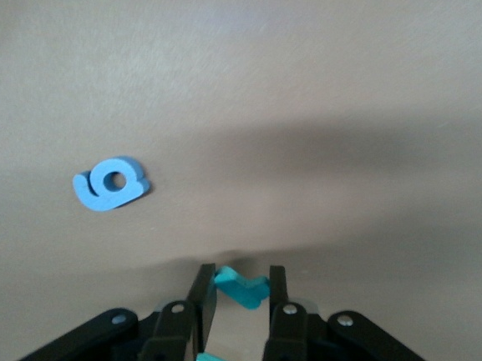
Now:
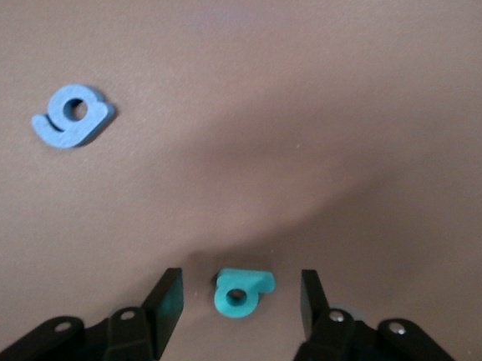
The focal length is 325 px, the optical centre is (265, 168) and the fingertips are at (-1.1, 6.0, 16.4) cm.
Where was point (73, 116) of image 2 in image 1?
[111, 183]
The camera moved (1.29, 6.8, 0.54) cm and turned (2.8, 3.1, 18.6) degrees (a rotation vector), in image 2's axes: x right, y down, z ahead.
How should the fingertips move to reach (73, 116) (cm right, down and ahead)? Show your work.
Match in image 1: (111, 183)
Lens distortion: small
Without the rotation = (111, 183) rotated by (-2.8, -3.1, -18.6) degrees = (104, 252)
Disparity in y = 252 - 116 = 136 px
Pixels from centre = 252 - 168 = 84 px
Depth = (focal length * move down - pixels from centre * move ahead) / disparity = (325 * 6.8 - 84 * 0.54) / 136 = (2210 - 45.36) / 136 = 2164.64 / 136 = 15.9 cm
Right of the camera = (x - centre x) * depth / focal length = (73 - 265) * 15.9 / 325 = -9.4 cm
Down from the camera = (y - centre y) * depth / focal length = (116 - 168) * 15.9 / 325 = -2.5 cm
Offset = (right, down, depth) - fingertips = (-9.4, -2.5, 15.9) - (-1.1, 6.0, 16.4) = (-8.3, -8.5, -0.5) cm
Between the fingers? no
